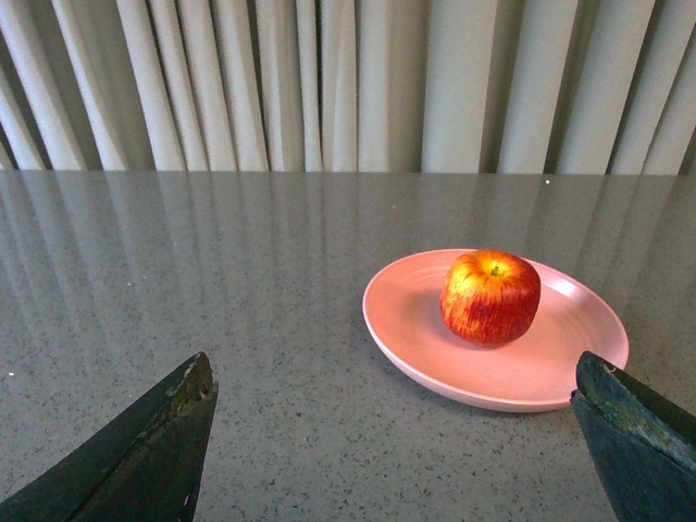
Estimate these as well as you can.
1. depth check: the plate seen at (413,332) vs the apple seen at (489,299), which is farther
The plate.
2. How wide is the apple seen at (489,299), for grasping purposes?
6.7 cm.
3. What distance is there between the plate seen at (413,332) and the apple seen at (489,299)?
7.4 cm.
